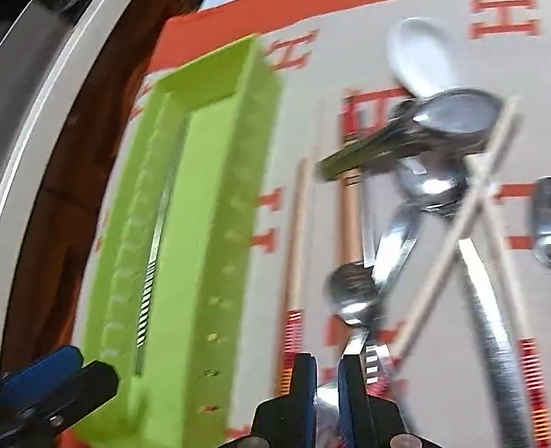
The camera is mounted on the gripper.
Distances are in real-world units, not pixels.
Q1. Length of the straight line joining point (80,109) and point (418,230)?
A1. approximately 0.457m

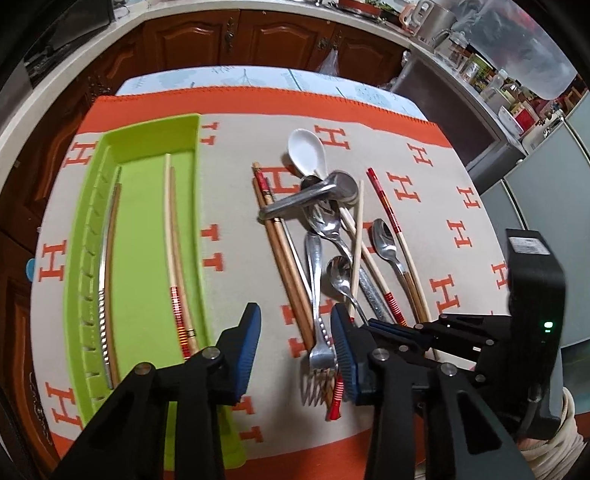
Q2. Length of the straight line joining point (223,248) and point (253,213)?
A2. approximately 0.045m

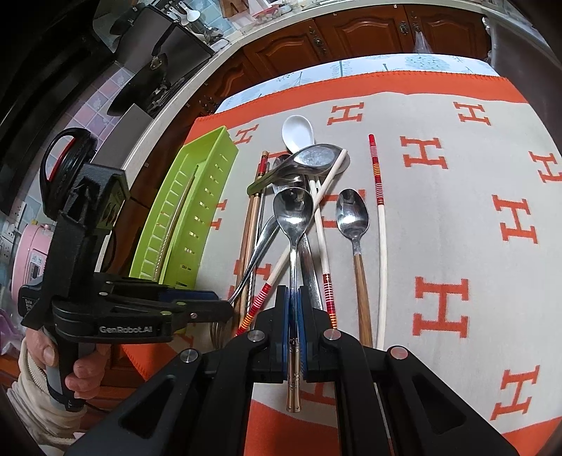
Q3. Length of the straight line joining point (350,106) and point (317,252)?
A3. approximately 0.210m

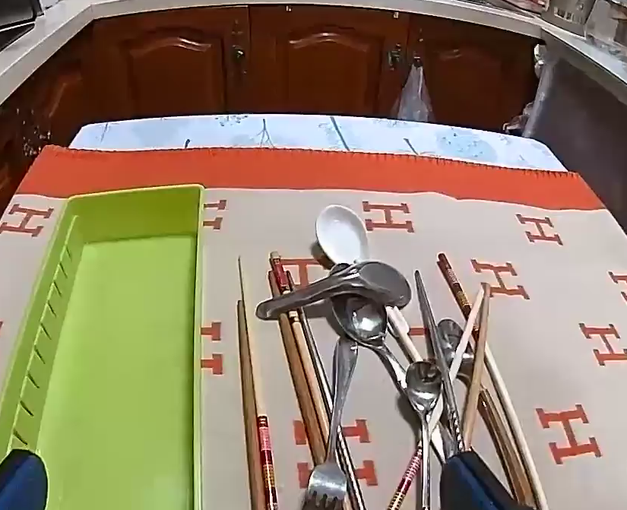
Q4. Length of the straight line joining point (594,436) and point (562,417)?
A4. approximately 0.032m

